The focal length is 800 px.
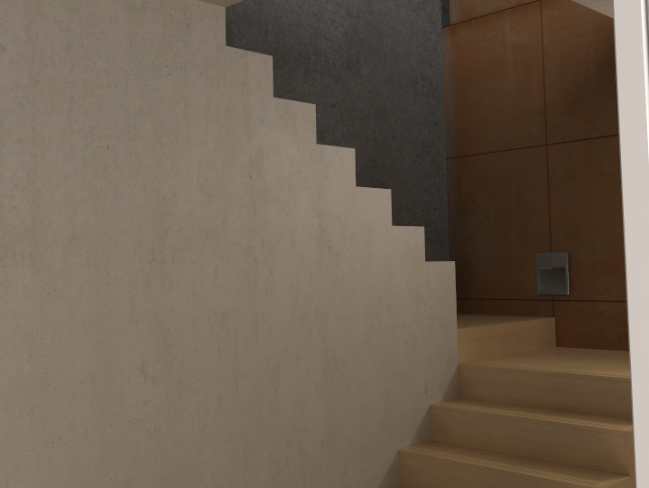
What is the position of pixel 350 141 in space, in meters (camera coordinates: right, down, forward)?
(0.16, -0.63, 4.91)

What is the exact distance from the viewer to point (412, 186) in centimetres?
529

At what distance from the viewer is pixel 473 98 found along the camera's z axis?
5.39 meters

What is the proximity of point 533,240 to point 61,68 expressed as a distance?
3261mm

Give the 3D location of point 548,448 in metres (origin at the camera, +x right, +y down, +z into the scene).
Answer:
(1.00, 0.91, 3.60)

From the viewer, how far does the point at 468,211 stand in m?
5.43

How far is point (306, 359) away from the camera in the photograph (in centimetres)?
351

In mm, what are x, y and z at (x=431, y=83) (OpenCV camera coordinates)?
(736, -1107, 5478)

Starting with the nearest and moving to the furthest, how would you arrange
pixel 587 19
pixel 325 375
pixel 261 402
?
pixel 261 402, pixel 325 375, pixel 587 19

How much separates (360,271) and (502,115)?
6.64 ft

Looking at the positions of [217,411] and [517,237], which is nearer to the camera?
[217,411]

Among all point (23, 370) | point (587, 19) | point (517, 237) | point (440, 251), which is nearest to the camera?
point (23, 370)

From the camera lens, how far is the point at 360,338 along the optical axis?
3.75m

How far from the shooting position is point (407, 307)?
399cm

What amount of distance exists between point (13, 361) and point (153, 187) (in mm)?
794

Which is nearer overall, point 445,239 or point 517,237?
point 517,237

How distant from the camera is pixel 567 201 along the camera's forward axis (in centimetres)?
489

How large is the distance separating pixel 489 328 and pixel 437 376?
0.52 meters

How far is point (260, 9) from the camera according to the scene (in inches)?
175

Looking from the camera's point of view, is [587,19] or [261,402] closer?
[261,402]

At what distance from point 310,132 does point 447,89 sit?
226cm

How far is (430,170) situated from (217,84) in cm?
250

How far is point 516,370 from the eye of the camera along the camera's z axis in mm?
4000
